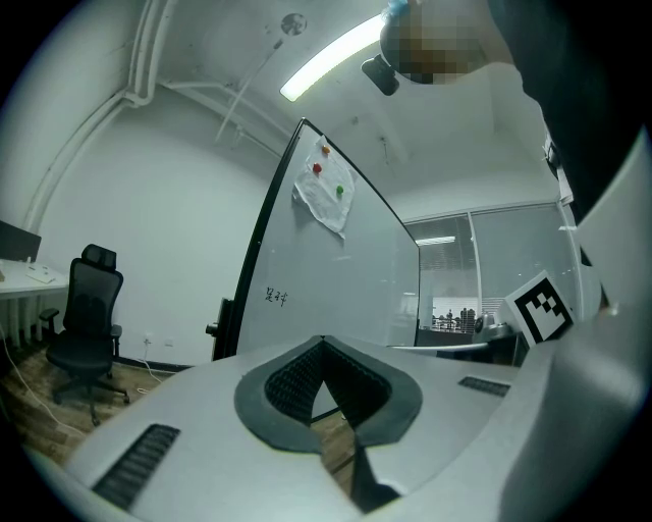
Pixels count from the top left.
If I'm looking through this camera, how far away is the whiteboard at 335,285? Approx. 42.3 centimeters.
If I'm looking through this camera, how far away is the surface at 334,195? Approx. 45.4 centimeters.
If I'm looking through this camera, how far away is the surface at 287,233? Approx. 33.1 centimeters.
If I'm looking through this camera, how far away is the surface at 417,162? Approx. 218.4 centimeters.
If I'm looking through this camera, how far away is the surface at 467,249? Approx. 145.1 centimeters.
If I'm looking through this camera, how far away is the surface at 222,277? Approx. 164.5 centimeters.
